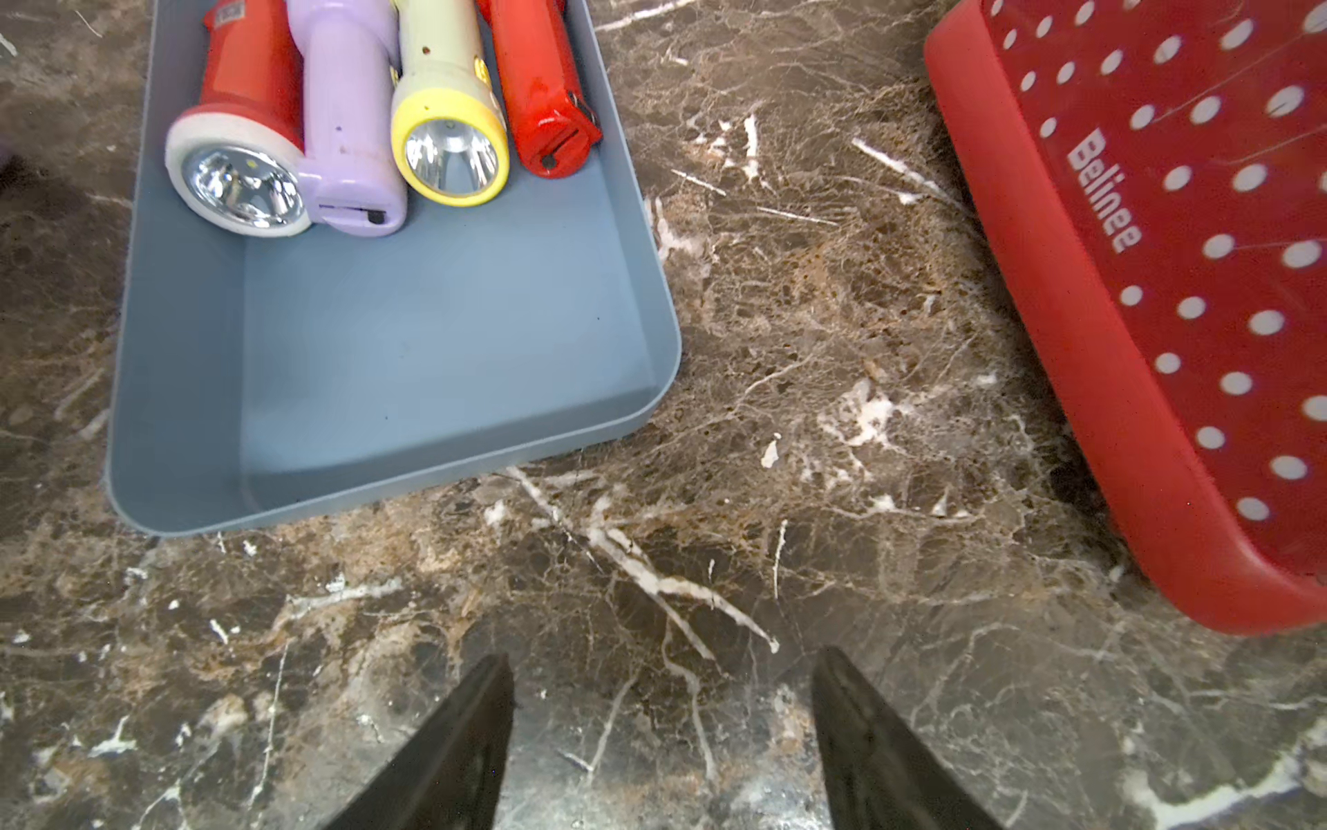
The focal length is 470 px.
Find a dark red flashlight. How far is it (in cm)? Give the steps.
Pixel: (555, 122)
Opposite edges: (503, 93), (577, 73)
Size in pixels = sqrt((577 - 503)^2 + (93 - 73)^2) = 77 px
Physical size ≈ 3.4 cm
Depth = focal length * physical size / size in pixels = 470 * 3.4 / 77 = 20.8 cm
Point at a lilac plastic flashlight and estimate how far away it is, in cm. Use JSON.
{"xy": [352, 185], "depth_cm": 18.3}
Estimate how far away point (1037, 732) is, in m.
0.165
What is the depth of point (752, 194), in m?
0.232
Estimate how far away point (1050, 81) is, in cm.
18.2
